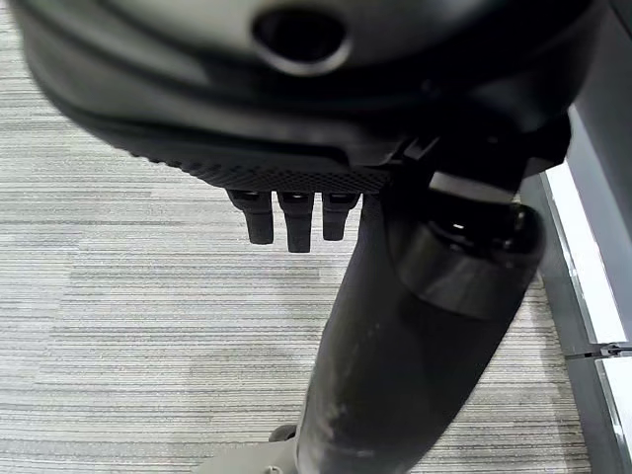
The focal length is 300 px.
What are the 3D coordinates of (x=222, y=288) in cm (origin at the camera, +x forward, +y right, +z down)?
(58.8, -21.1, 7.9)

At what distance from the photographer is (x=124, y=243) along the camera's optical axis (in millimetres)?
609

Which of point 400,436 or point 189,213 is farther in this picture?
point 189,213

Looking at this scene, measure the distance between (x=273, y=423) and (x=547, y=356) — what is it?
1.684ft

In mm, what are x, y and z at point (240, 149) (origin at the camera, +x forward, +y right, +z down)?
(64, -19, -21)

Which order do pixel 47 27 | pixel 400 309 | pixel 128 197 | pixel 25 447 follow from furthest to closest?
pixel 128 197 → pixel 25 447 → pixel 400 309 → pixel 47 27

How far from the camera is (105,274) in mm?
582

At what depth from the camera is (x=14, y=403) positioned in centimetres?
48.8

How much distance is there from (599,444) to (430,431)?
1.912ft

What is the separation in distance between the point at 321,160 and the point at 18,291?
2.518 ft

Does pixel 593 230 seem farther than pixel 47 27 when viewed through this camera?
Yes

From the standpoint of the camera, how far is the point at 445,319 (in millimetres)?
74

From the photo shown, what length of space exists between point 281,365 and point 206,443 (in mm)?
163

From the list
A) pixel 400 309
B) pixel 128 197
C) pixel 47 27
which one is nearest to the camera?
pixel 47 27

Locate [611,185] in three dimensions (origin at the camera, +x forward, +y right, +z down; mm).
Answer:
(528, 492, -111)

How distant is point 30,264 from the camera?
0.581m

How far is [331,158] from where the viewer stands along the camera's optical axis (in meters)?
0.065

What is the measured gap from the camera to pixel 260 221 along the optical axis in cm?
15.8

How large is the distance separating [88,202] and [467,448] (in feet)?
2.858

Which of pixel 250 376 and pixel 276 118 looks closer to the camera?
pixel 276 118

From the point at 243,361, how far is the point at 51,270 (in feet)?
1.362

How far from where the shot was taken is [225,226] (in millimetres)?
639

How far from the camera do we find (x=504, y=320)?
71 millimetres
